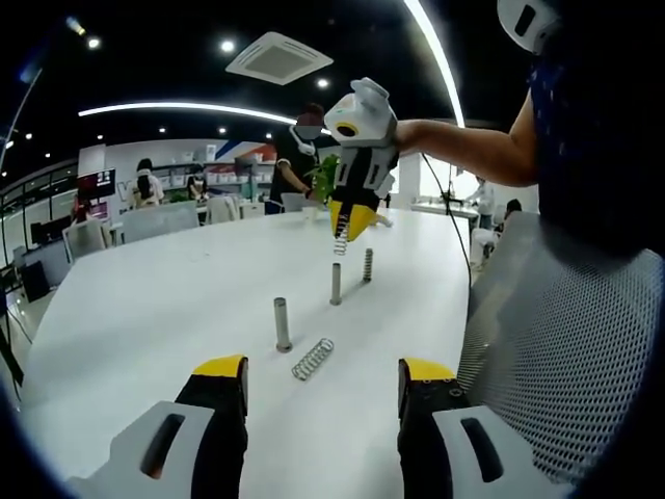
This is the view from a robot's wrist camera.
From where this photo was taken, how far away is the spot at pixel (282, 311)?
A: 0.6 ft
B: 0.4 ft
A: 0.6 ft
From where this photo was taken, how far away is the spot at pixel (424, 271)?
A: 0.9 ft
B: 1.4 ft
B: 1.4 ft
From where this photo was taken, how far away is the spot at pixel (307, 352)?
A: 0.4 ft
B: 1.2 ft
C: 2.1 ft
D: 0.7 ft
D: 0.7 ft
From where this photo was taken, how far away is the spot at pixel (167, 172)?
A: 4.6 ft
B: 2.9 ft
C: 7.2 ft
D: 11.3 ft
D: 11.3 ft
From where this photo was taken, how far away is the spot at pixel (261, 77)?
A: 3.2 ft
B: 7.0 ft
B: 7.0 ft
